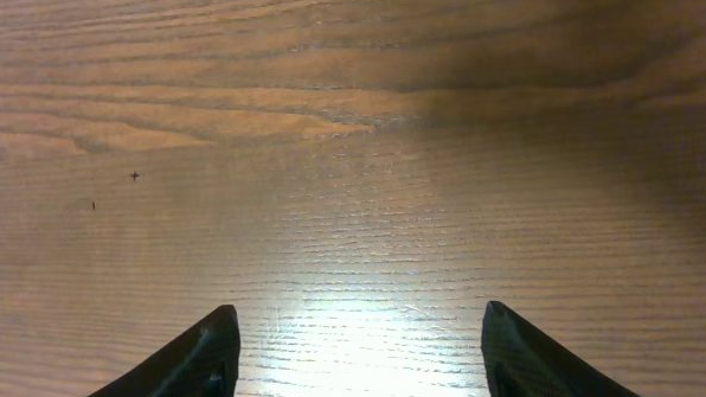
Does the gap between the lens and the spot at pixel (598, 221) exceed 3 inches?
Yes.

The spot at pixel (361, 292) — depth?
8.8 inches.

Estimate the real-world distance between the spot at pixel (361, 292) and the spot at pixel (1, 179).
They're about 10.8 inches apart.

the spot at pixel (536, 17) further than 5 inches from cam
Yes.

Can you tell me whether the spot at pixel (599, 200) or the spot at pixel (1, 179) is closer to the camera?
The nearer one is the spot at pixel (599, 200).

